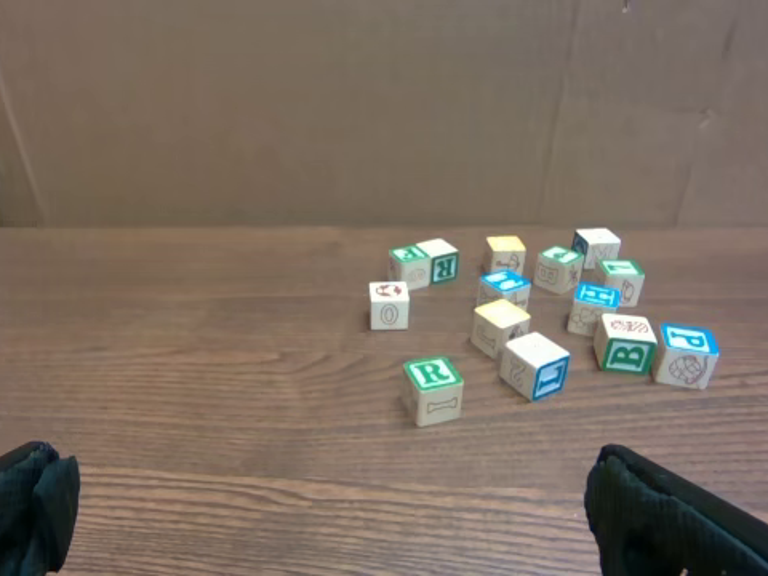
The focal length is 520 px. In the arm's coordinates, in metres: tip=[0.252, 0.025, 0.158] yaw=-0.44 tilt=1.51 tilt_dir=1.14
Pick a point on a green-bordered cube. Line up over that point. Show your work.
Green-bordered cube: at (434, 386)
Where the gripper would land: below the image
Gap right in the image ≈ 0.069 m
Gap up in the image ≈ 0.183 m
Image right, in the arm's axes = (cos(yaw), sin(yaw)) = (cos(-0.44), sin(-0.44)) = (0.905, -0.426)
Image up, in the arm's axes = (-sin(yaw), cos(yaw)) = (0.426, 0.905)
Move = gap right × image right + gap up × image up = 0.069 × (0.905, -0.426) + 0.183 × (0.426, 0.905) = (0.140, 0.136) m
Goal = tip + move = (0.252, 0.025) + (0.140, 0.136) = (0.392, 0.161) m
Distance to move = √(0.140² + 0.136²) = 0.195 m
Already lined up (within 0.02 m)? 0.195 ≥ 0.02, so no
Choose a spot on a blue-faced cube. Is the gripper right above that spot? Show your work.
Blue-faced cube: at (597, 298)
Where the gripper would land: below the image
Gap right in the image ≈ 0.210 m
Gap up in the image ≈ 0.275 m
Image right, in the arm's axes = (cos(yaw), sin(yaw)) = (cos(-0.44), sin(-0.44)) = (0.905, -0.426)
Image up, in the arm's axes = (-sin(yaw), cos(yaw)) = (0.426, 0.905)
Move = gap right × image right + gap up × image up = 0.210 × (0.905, -0.426) + 0.275 × (0.426, 0.905) = (0.307, 0.159) m
Goal = tip + move = (0.252, 0.025) + (0.307, 0.159) = (0.559, 0.184) m
Distance to move = √(0.307² + 0.159²) = 0.346 m
Lined up (within 0.02 m)? 0.346 ≥ 0.02, so no
